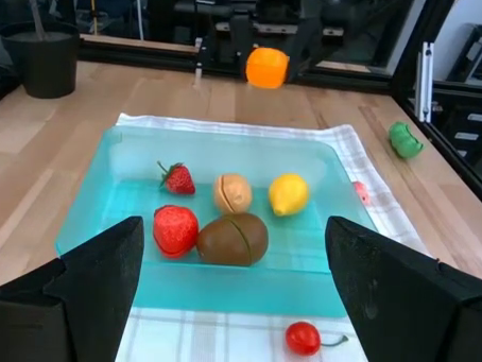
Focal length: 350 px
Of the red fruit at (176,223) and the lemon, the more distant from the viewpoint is the lemon.
